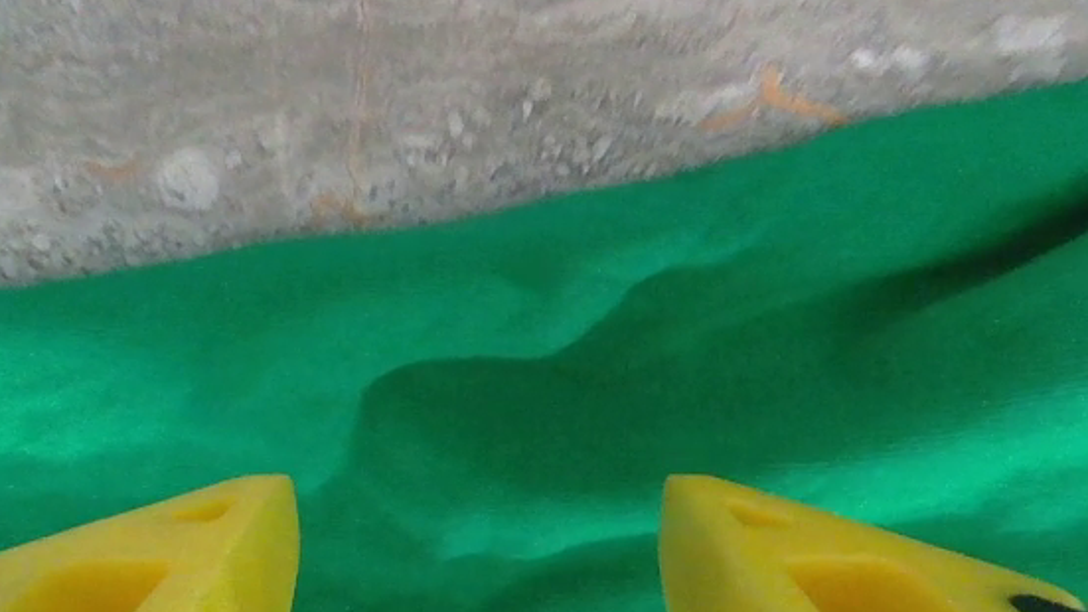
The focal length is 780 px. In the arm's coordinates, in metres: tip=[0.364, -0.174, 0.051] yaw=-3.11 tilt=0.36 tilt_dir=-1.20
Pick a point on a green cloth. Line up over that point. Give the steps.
Green cloth: pixel (840, 320)
Spot straight below the gripper: (497, 442)
Offset right in the picture: about 0.048 m
Offset up in the picture: about 0.020 m
Picture right, in the arm's axes = (cos(yaw), sin(yaw)) = (cos(-3.11), sin(-3.11)) = (-1.000, -0.032)
Picture up, in the arm's axes = (-sin(yaw), cos(yaw)) = (0.032, -1.000)
Move = offset right * picture right + offset up * picture up = 0.048 * (-1.000, -0.032) + 0.020 * (0.032, -1.000) = (-0.047, -0.022) m
New position = tip + move = (0.364, -0.174) + (-0.047, -0.022) = (0.317, -0.196) m
Length of the move = sqrt((-0.047)^2 + (-0.022)^2) = 0.052 m
Lined up already (within 0.02 m)? 0.052 >= 0.02, so no
